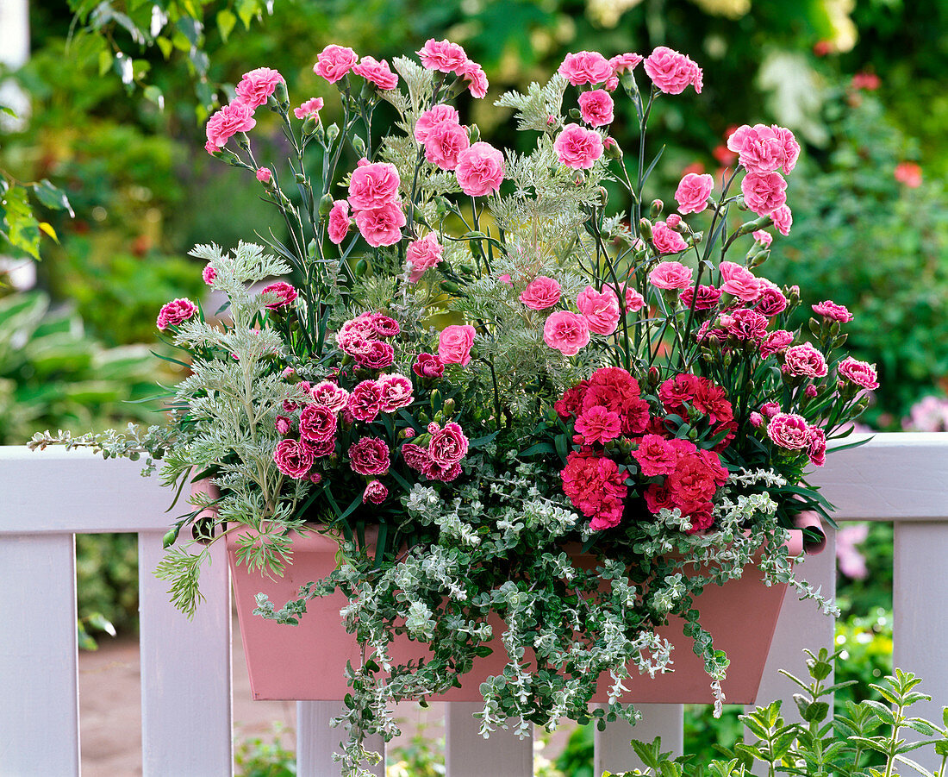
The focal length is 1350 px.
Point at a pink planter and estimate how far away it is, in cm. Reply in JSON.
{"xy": [332, 645], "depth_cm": 134.9}
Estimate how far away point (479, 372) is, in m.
1.355
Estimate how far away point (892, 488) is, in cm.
145.6
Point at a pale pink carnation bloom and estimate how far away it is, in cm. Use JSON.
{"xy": [672, 72], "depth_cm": 132.4}
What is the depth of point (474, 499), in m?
1.275
